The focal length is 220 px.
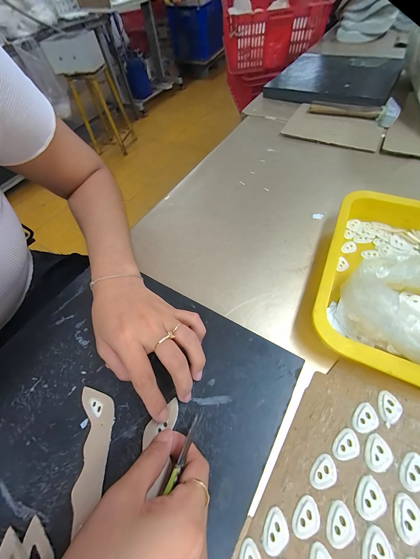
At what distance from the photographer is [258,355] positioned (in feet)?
0.743

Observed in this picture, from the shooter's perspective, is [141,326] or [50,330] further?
[50,330]

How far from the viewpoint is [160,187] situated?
1.871 m

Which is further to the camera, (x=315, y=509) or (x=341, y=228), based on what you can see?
(x=341, y=228)

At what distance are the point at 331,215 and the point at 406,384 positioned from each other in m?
0.256

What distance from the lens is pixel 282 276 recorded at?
12.08 inches

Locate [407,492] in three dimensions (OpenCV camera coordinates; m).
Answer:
(0.147, 0.158, 0.161)

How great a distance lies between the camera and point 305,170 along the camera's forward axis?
0.432 m

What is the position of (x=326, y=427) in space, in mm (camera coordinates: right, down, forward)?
(108, 137, 201)

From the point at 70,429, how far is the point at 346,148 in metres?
0.644

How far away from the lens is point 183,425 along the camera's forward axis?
0.199 meters

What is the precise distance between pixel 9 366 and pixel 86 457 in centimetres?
14.0

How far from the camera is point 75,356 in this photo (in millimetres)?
243

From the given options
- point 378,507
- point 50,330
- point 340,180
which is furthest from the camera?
point 340,180

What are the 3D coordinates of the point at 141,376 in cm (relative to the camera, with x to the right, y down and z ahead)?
(-5.8, 8.2, 18.2)

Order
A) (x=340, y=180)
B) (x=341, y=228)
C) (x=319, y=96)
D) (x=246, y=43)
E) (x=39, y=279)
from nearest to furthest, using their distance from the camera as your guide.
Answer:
1. (x=341, y=228)
2. (x=39, y=279)
3. (x=340, y=180)
4. (x=319, y=96)
5. (x=246, y=43)

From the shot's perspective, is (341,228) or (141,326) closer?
(141,326)

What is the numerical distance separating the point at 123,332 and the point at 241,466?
14.9 centimetres

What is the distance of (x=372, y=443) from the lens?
18.4 cm

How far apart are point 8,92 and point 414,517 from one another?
0.448 meters

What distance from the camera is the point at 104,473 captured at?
0.607 feet

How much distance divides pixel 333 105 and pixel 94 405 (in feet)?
2.407

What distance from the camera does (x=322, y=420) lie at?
0.672 feet
